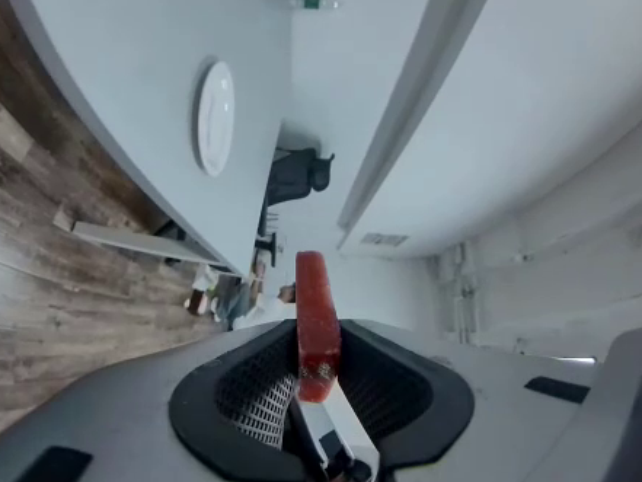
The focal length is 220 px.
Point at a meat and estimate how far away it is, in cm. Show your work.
Position in the image: (316, 318)
Opposite edges: (298, 327), (339, 324)
Size in pixels = sqrt((339 - 298)^2 + (327 - 324)^2) = 41 px
True size ≈ 1.9 cm
Distance from the camera = focal length * true size / size in pixels = 220 * 1.9 / 41 = 10.2 cm
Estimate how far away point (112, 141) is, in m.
0.15
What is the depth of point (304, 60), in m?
0.96
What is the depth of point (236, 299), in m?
2.15
